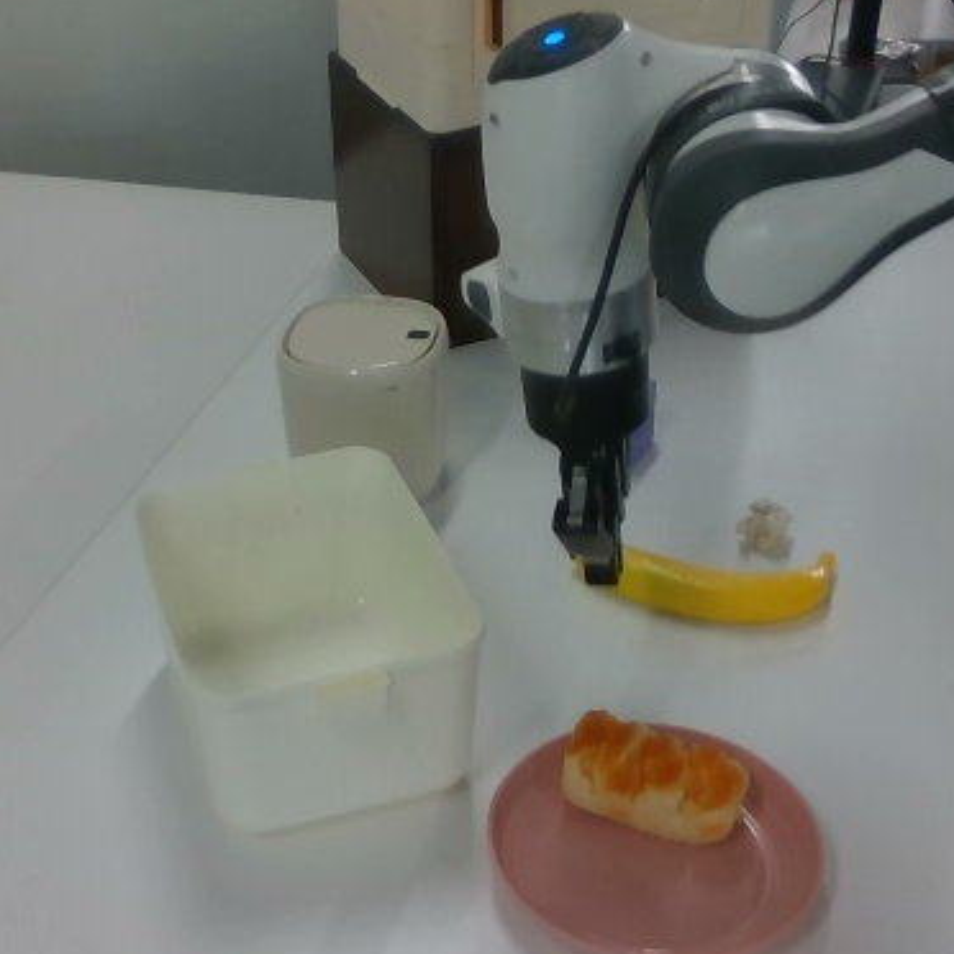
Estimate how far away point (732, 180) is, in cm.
72.4
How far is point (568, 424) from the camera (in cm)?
90.6
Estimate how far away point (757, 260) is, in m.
0.729
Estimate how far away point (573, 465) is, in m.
0.922
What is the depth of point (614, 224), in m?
0.823
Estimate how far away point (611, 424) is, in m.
0.903
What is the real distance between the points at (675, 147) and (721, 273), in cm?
8.0
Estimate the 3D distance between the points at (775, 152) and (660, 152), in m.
0.082
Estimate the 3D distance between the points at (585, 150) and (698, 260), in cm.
9.6
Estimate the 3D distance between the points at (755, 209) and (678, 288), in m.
0.058
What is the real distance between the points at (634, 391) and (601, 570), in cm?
14.0
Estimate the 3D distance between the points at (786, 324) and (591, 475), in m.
0.178
